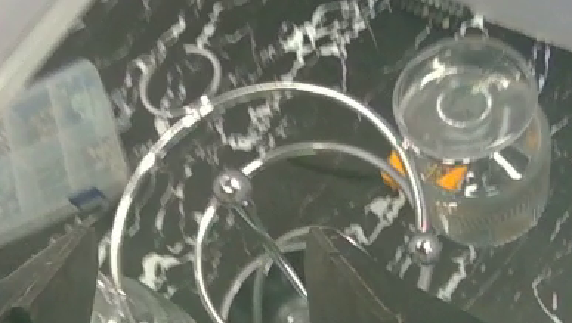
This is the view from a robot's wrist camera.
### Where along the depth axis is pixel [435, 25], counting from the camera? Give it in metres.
0.597

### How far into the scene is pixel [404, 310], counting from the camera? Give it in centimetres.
9.1

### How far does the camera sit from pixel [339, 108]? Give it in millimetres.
585

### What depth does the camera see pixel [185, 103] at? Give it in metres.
0.613

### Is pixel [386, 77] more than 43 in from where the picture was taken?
No.

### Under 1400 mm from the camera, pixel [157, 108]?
Yes.

